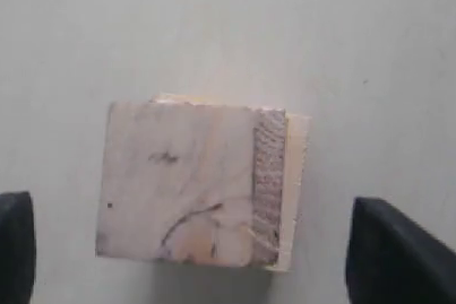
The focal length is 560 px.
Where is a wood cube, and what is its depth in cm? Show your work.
Location: (201, 177)
Edges: (193, 262), (209, 103)
Size in pixels = sqrt((209 - 193)^2 + (262 - 103)^2) = 160 px
Real size ≈ 3.9 cm
Distance from the camera = focal length * real size / size in pixels = 560 * 3.9 / 160 = 13.7 cm
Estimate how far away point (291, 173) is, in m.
0.275
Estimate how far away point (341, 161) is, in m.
0.356
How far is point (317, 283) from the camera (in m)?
0.346
